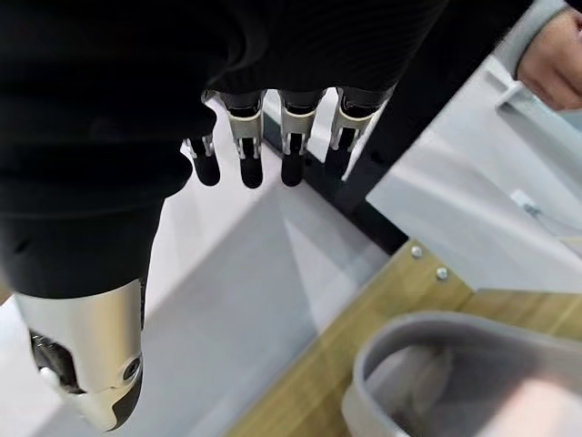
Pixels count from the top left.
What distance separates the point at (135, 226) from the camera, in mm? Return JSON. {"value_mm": 67}
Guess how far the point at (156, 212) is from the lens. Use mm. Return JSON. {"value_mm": 71}
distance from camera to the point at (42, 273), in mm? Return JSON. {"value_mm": 61}
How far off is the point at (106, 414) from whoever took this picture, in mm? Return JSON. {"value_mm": 90}
